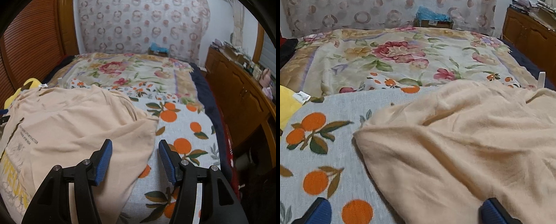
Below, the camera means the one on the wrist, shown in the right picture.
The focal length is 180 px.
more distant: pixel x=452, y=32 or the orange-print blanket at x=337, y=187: pixel x=452, y=32
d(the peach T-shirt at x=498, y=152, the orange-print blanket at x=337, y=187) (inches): 4.8
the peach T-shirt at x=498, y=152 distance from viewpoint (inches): 5.0
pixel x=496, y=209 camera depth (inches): 3.3
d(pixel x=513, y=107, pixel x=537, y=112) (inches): 1.5
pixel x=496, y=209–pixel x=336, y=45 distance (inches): 40.8
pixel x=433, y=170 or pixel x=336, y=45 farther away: pixel x=336, y=45
